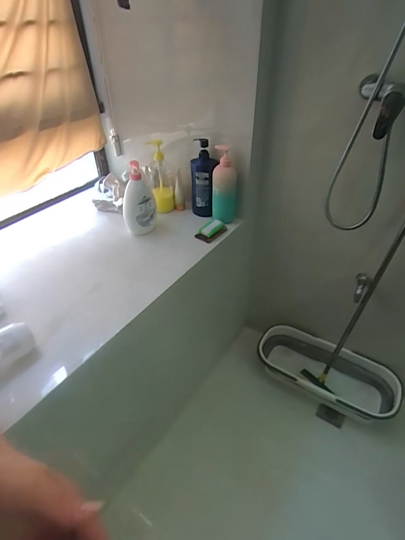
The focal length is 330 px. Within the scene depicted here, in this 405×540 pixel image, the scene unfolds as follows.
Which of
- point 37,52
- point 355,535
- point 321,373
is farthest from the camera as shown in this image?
point 321,373

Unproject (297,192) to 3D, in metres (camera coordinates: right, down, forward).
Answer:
(0.326, -0.265, 1.127)

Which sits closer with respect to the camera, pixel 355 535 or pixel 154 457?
pixel 355 535

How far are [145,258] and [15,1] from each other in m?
0.781

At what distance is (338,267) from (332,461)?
750 mm

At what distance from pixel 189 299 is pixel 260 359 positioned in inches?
18.36

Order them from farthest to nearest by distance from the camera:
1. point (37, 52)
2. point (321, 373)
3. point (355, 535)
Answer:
point (321, 373), point (355, 535), point (37, 52)

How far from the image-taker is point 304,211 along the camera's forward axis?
1152 millimetres

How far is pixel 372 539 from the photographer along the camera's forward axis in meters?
1.100

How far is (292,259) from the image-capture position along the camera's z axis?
125.4cm

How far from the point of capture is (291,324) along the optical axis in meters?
1.484

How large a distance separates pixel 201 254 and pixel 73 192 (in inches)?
28.18

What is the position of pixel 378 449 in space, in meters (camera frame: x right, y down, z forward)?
(0.646, 0.659, 1.204)

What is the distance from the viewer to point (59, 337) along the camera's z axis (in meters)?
0.810

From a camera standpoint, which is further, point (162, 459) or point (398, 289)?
point (162, 459)

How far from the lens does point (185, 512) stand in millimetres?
1356

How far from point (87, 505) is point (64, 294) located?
2.600 feet

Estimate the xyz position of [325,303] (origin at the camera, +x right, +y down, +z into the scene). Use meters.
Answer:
(0.495, 0.134, 1.322)

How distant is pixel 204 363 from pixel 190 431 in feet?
1.021

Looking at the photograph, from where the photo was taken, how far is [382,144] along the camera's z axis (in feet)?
2.910

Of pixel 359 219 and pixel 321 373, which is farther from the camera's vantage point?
pixel 321 373

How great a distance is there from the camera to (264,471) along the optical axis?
4.474 feet

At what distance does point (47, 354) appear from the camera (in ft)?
2.473
